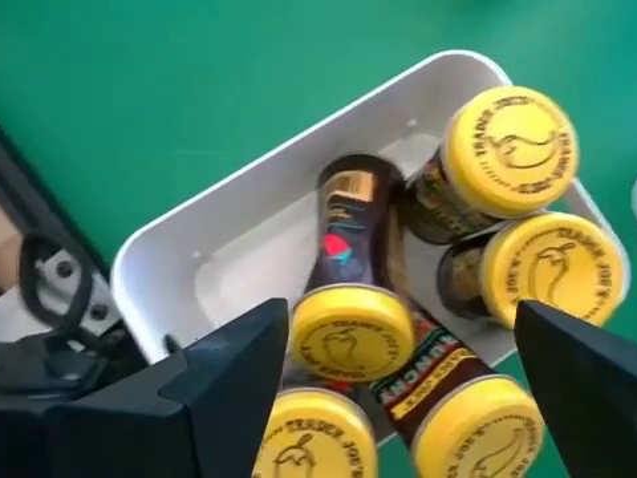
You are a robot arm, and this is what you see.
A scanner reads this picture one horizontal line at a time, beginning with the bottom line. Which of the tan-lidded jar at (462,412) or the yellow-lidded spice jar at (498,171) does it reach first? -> the tan-lidded jar
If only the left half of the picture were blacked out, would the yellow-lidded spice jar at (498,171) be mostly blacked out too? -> no
